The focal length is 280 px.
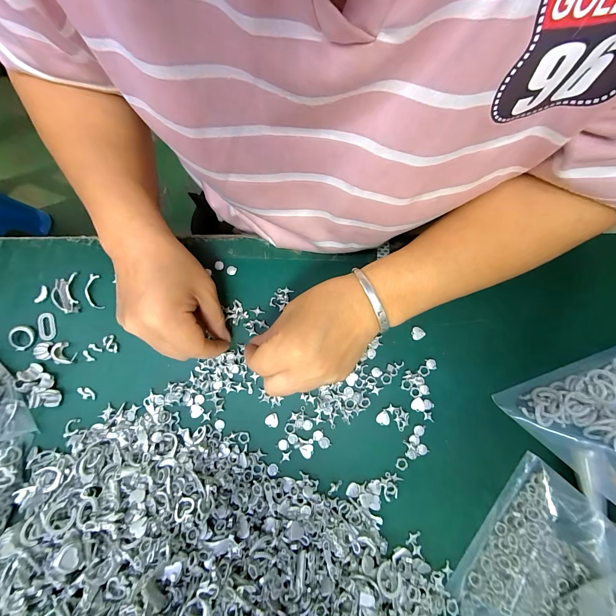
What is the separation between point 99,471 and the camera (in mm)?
239

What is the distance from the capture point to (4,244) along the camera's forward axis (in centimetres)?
28.7

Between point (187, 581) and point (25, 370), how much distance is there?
0.238 meters

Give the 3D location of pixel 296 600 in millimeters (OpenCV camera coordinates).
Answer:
(-9, 229, 219)

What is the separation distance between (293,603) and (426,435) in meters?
0.170

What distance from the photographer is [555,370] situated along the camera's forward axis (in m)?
0.270

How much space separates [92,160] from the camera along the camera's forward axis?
8.46 inches

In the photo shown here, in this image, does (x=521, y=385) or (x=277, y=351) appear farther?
(x=521, y=385)

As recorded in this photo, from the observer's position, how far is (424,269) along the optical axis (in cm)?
19.8

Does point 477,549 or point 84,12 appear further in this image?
point 477,549

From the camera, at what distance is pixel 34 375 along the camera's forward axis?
0.866 feet

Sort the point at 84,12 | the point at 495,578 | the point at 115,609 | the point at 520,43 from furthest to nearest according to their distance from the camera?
1. the point at 495,578
2. the point at 115,609
3. the point at 84,12
4. the point at 520,43

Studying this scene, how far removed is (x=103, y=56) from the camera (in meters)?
0.159

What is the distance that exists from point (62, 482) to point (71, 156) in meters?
0.274

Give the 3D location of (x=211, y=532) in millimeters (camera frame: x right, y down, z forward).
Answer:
(-78, 183, 227)

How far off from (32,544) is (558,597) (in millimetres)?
419

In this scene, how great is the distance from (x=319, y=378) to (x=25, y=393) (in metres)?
0.281

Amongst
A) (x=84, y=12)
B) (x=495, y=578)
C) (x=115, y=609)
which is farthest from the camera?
(x=495, y=578)

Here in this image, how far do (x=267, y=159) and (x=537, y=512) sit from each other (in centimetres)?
35.9

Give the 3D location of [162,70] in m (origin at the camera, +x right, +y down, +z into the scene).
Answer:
(-0.077, -0.126, 0.148)

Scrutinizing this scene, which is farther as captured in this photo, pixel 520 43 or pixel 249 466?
pixel 249 466

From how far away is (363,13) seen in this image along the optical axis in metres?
0.117

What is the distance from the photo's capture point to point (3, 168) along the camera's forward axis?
935mm
